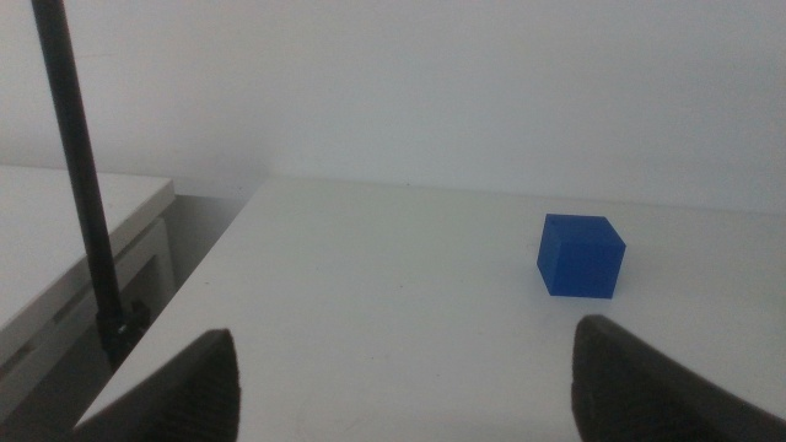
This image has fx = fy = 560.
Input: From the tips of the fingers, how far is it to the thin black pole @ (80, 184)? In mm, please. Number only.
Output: 411
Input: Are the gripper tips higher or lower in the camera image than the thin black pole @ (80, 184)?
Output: lower
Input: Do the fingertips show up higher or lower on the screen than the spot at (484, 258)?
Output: lower
